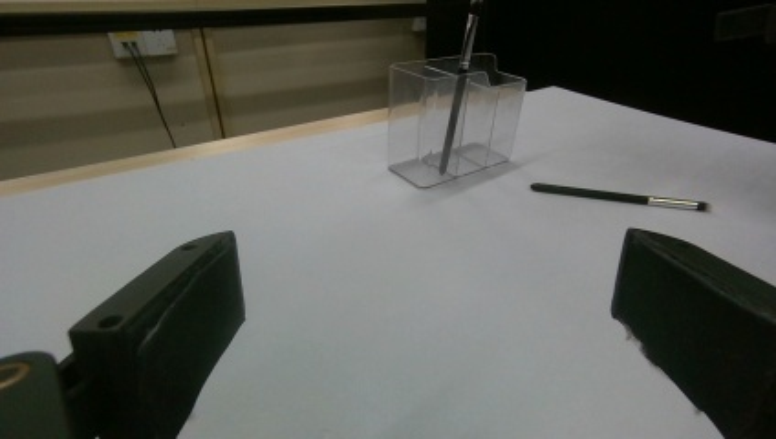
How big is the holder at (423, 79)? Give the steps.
Physical size ≈ 13.0 cm
Edges: (388, 120), (517, 120)
Size in the image = 517 − 388 = 129 px
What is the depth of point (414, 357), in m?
0.210
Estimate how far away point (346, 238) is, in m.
0.299
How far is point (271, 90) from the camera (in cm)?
150.3
